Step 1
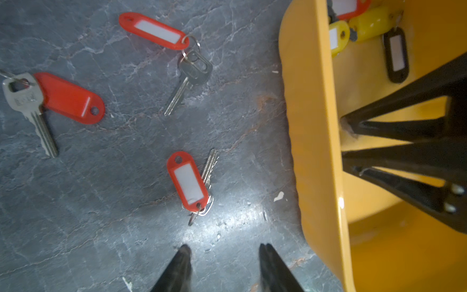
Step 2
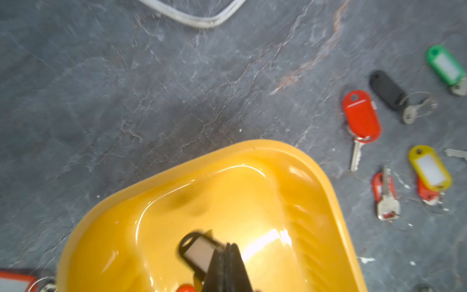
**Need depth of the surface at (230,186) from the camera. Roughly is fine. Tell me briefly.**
Depth: 16 centimetres.

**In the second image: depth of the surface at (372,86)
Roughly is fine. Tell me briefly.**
Depth: 19 centimetres.

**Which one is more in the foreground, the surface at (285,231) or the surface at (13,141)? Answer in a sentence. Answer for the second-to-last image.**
That's the surface at (13,141).

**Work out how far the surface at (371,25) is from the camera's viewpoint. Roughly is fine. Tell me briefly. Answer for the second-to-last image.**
Around 17 centimetres.

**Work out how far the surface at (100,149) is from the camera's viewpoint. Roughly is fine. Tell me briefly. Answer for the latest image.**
Approximately 15 centimetres.

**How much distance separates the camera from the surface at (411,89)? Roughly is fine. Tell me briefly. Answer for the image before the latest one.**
Around 12 centimetres.

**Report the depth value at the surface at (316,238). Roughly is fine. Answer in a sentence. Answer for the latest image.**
That's 15 centimetres.

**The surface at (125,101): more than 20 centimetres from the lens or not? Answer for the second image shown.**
No

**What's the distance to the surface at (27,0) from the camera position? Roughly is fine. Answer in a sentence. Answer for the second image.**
It's about 14 centimetres away.

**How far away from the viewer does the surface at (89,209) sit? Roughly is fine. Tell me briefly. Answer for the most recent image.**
Estimated at 15 centimetres.

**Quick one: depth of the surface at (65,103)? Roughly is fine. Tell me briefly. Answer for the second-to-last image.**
Estimated at 12 centimetres.

